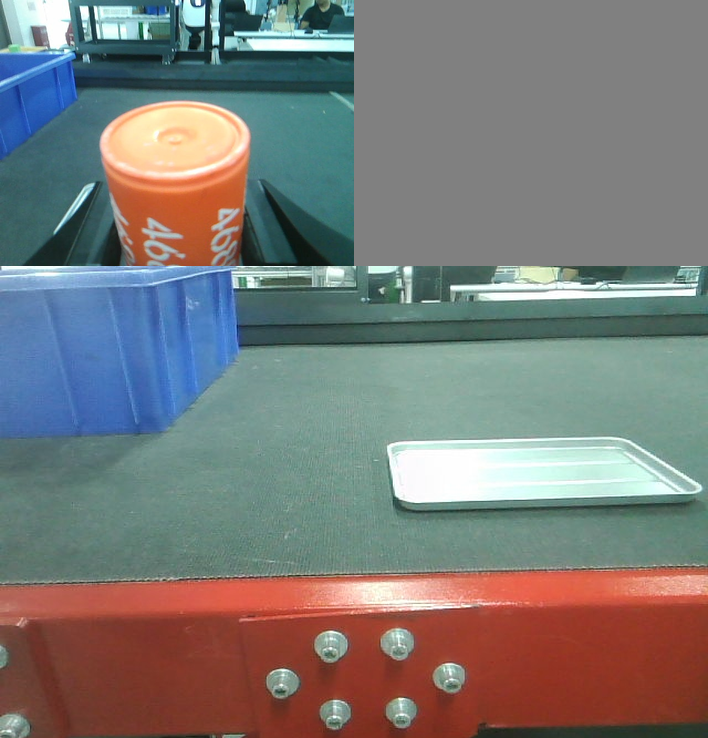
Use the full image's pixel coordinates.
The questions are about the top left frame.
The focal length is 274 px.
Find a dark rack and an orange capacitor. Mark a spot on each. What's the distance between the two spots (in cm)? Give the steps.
Dark rack: pixel (130, 48), depth: about 186.5 cm
Orange capacitor: pixel (176, 177), depth: about 6.6 cm
Difference in the image plane: about 61.3 cm
Depth difference = 186.5 - 6.6 = 179.9 cm
Distance = sqrt(difference in the image plane^2 + depth difference^2) = sqrt(61.3^2 + 179.9^2) = 190.1 cm
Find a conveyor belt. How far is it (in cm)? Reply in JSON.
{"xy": [288, 127], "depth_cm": 80.9}
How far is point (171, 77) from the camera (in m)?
1.152
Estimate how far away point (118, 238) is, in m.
0.091
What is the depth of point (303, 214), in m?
0.082
